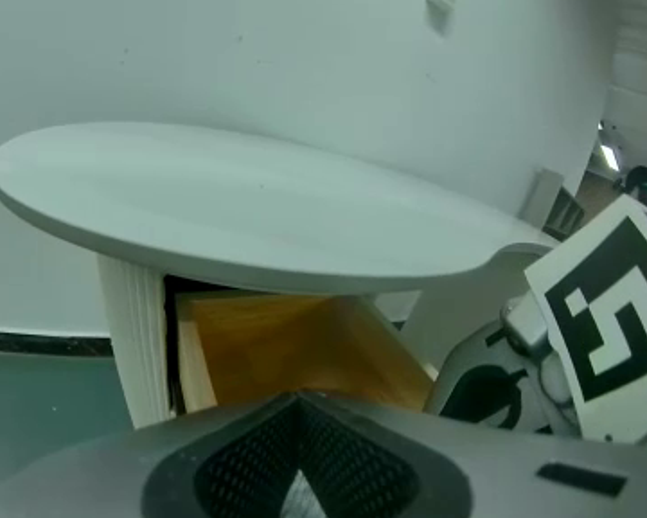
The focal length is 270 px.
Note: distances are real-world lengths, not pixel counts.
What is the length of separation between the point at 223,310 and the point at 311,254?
0.20 metres

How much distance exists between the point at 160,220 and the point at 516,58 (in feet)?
4.72

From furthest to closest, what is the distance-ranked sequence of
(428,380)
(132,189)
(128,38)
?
(128,38)
(428,380)
(132,189)

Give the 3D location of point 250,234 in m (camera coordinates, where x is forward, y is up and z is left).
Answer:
(0.112, 0.010, 0.031)

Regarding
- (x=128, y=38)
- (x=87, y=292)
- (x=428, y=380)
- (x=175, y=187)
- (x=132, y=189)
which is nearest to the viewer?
(x=132, y=189)

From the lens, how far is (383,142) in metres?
0.81

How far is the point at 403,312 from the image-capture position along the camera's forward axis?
1311 millimetres

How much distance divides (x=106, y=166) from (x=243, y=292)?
18.1 cm

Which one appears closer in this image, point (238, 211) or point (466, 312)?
point (238, 211)

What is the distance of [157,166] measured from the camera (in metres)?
0.17

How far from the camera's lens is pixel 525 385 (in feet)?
0.42

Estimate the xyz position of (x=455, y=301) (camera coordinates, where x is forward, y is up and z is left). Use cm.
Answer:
(79.3, -12.8, -40.4)

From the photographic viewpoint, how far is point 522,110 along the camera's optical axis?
40.70 inches

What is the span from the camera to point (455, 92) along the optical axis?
831 mm

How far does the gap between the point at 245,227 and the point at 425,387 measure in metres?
0.25

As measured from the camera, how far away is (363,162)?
75.7cm

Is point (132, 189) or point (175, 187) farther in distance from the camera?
point (175, 187)

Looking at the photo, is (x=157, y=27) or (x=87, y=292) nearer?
(x=157, y=27)

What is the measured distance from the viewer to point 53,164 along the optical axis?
120 mm

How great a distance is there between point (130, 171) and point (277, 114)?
576 millimetres

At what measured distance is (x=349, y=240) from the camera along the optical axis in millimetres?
142

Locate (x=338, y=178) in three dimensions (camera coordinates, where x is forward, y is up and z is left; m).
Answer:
(0.331, 0.099, -0.020)

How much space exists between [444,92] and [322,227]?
0.96 m
